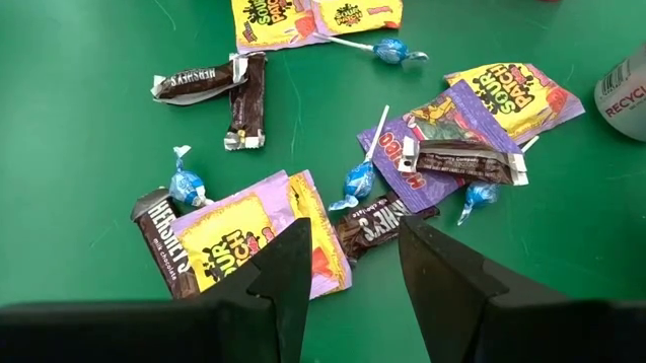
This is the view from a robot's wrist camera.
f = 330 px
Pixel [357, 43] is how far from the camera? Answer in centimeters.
28.0 cm.
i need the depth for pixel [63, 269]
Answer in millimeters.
216 mm.
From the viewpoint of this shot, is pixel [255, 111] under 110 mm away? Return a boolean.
False
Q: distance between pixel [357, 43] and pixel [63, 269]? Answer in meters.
0.274 m.
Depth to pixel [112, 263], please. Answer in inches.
8.5 in.
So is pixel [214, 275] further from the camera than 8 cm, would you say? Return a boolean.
True
